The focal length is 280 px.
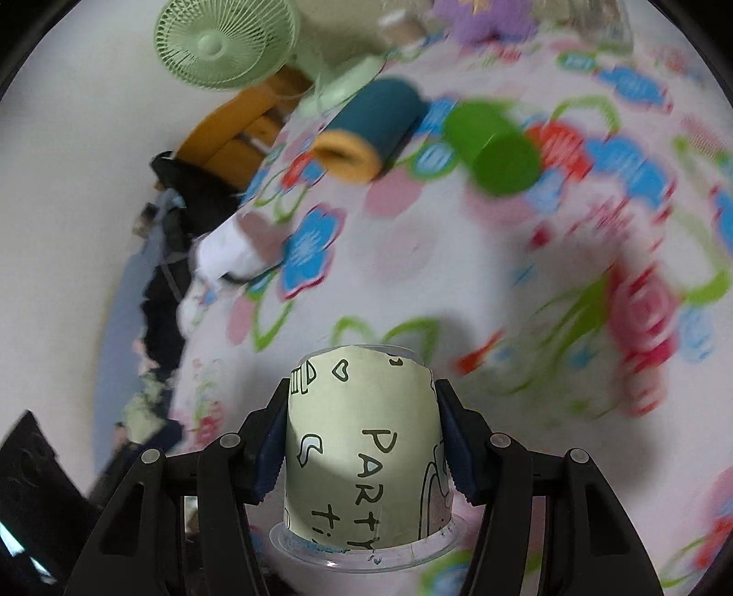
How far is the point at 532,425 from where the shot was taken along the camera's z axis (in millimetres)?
109

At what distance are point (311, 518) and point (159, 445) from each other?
0.500 ft

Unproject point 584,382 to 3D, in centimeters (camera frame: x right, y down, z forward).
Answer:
(10.4, 3.3, 10.0)

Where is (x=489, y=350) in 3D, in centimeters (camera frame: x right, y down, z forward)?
(6.4, 1.9, 13.4)

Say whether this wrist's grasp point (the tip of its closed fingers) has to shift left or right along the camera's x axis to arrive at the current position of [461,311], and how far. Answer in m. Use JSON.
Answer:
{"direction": "right", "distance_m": 0.052}

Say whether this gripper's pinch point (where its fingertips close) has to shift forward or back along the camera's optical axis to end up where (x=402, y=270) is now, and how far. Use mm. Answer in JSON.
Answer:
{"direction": "forward", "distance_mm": 52}

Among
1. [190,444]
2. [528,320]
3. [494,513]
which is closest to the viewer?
[494,513]

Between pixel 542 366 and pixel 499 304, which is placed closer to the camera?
pixel 542 366

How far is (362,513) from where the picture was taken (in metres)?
0.063

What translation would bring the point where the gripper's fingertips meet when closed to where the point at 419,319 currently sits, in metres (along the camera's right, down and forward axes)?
(0.031, -0.033, 0.034)

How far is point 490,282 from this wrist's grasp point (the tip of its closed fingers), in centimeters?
8.8

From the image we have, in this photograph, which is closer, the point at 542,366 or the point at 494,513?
the point at 494,513

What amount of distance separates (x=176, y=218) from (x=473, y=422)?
100.2 cm

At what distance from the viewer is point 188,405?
0.312 m

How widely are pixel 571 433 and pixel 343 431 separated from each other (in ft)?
0.351

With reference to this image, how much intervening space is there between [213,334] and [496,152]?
34.0cm

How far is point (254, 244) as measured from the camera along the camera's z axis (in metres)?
0.230

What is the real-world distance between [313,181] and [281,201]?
53 mm

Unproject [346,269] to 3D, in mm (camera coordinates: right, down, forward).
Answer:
(-14, -33, 212)

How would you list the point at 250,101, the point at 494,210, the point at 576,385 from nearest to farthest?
1. the point at 576,385
2. the point at 494,210
3. the point at 250,101

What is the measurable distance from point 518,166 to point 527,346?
0.100m

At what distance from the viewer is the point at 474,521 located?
105 millimetres

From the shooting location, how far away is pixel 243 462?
2.64 inches

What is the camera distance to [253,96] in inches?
18.07

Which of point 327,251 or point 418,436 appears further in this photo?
point 327,251

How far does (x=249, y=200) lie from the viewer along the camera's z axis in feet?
1.259

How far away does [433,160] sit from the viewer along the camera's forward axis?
19.6cm
